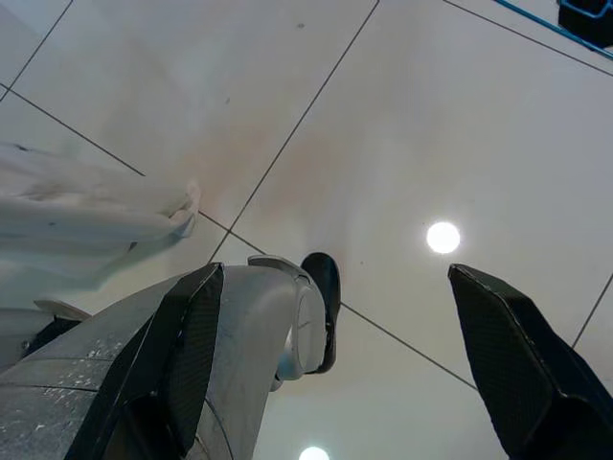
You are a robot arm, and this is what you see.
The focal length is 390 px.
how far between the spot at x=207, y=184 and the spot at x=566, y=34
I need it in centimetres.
Just about 63.9 cm.
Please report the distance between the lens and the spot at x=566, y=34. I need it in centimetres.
62.9 cm, roughly.
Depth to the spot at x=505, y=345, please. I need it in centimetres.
About 8.2 cm from the camera.
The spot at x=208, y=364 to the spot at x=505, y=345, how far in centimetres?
Around 6.7 cm.
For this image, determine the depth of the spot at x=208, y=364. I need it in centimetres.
Looks like 9.3 cm.
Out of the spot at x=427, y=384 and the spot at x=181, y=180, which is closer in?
Should be the spot at x=427, y=384.
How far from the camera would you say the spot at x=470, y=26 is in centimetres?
I'd estimate 64.1 cm.
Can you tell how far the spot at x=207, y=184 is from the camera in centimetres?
It's roughly 64.8 cm from the lens.
